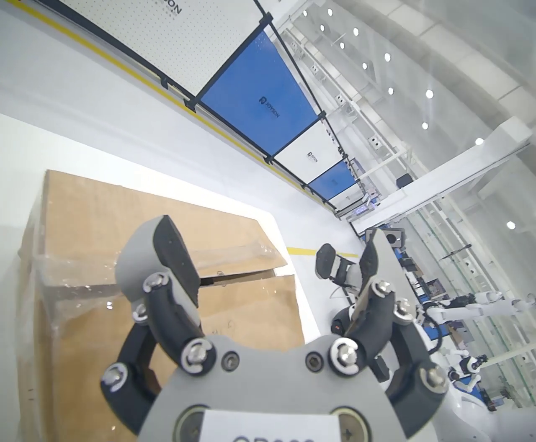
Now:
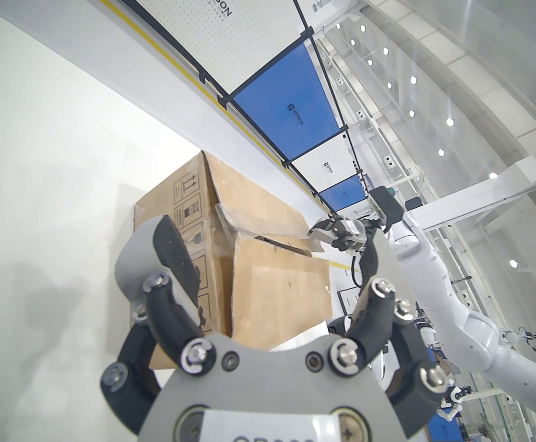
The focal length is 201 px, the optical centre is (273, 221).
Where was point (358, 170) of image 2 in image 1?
[344, 156]
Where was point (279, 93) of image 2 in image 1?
[248, 88]
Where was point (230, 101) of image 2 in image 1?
[198, 103]
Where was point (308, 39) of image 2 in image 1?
[268, 26]
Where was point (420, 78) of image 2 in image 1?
[394, 54]
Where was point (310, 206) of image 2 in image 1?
[300, 199]
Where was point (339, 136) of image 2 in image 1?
[318, 124]
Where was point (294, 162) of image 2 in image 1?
[276, 157]
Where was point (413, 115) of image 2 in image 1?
[392, 92]
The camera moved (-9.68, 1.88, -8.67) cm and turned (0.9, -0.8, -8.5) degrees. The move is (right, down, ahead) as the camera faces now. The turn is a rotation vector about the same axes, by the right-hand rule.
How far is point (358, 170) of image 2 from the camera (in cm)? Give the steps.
Same point in image 1: (344, 156)
Lens distortion: small
With the camera's turn undone = (344, 156) rotated by (-0.9, 0.8, 8.5) degrees = (355, 171)
Parallax in x = 355 - 358 = -3 px, too small to triangulate
Depth: about 393.6 cm
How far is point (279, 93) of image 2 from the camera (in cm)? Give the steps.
Same point in image 1: (248, 88)
Lens distortion: small
With the camera's turn undone = (248, 88) rotated by (-0.9, 0.8, 8.5) degrees = (271, 91)
Parallax in x = 271 - 279 = -8 px, too small to triangulate
Depth: about 229.1 cm
